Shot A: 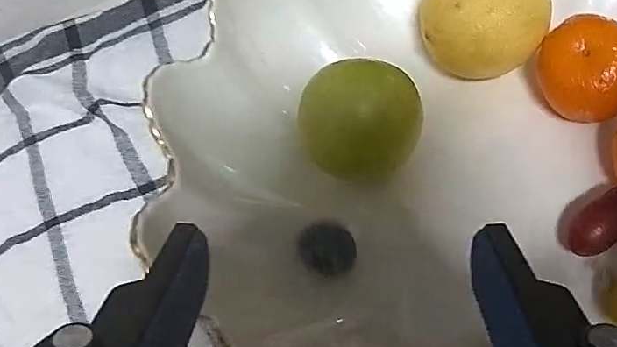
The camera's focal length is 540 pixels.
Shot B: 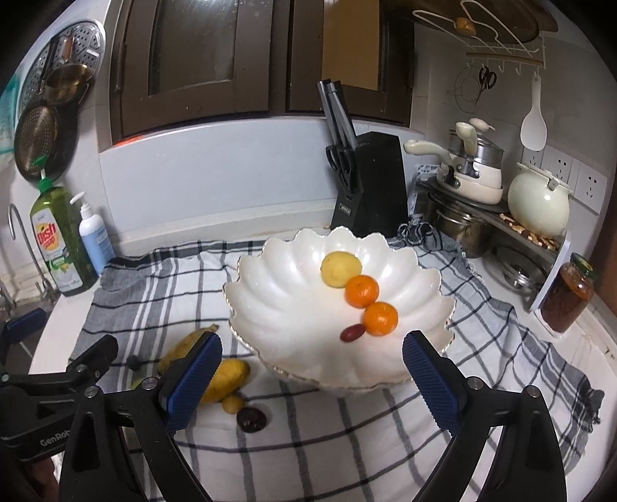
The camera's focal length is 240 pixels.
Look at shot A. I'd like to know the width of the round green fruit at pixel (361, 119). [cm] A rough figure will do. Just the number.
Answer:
5
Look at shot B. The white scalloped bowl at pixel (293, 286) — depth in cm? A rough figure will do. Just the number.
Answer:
37
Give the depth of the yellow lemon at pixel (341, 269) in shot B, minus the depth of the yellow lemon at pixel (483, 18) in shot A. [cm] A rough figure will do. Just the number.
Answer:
12
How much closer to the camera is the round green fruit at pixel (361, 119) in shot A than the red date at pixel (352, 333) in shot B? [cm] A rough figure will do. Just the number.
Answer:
8
